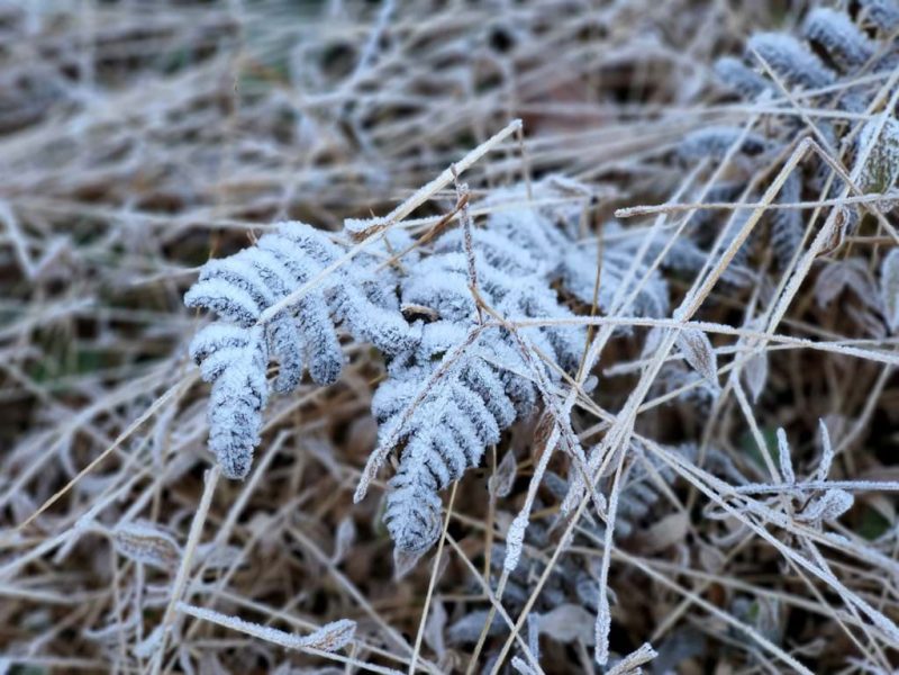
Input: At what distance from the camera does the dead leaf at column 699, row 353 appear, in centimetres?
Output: Approximately 41.1 cm.
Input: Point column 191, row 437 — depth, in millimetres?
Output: About 476 mm.
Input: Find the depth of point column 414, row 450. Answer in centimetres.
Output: 39.0 cm.
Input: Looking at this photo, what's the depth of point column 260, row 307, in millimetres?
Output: 393 mm or so.
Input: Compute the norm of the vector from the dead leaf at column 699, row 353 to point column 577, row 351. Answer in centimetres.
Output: They're about 3.9 cm apart.
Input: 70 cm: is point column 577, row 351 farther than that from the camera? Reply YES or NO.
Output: NO
